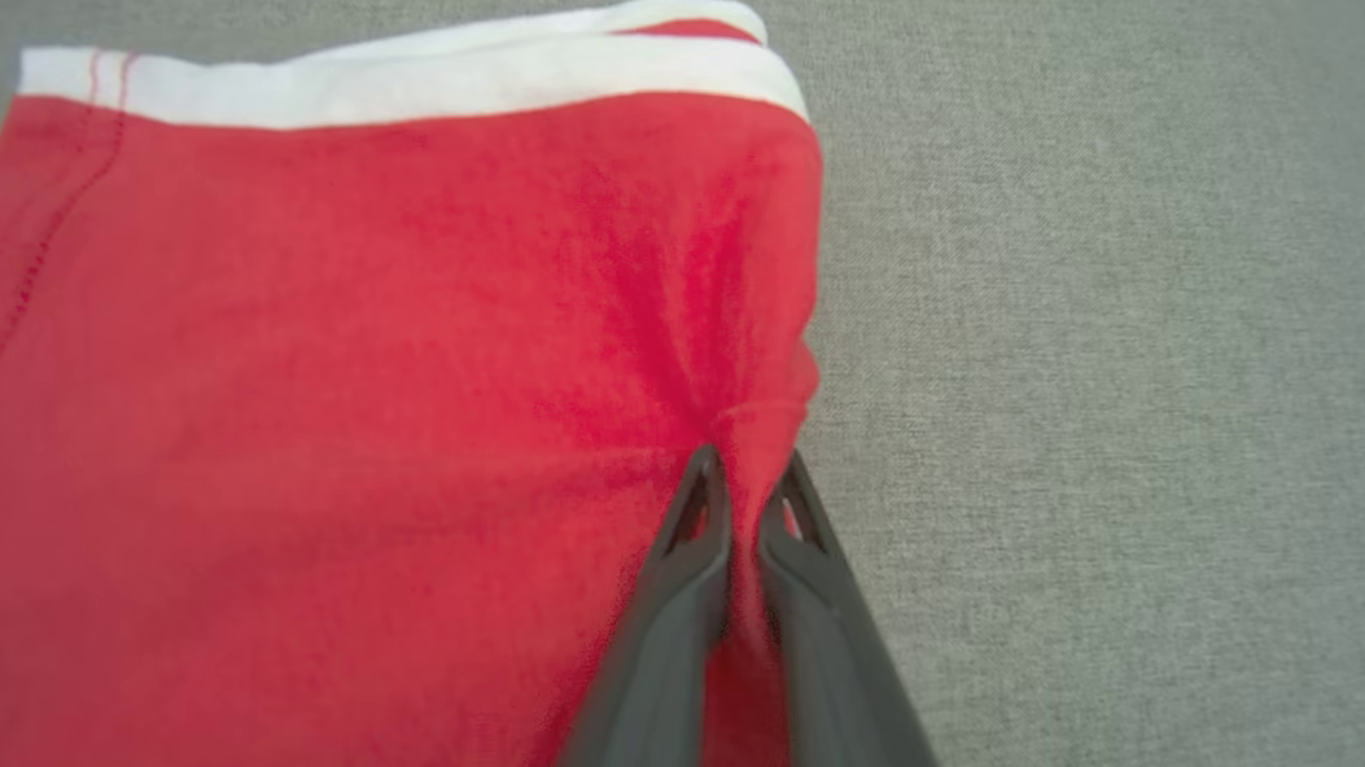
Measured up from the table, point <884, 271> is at 0 cm.
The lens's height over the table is 14 cm.
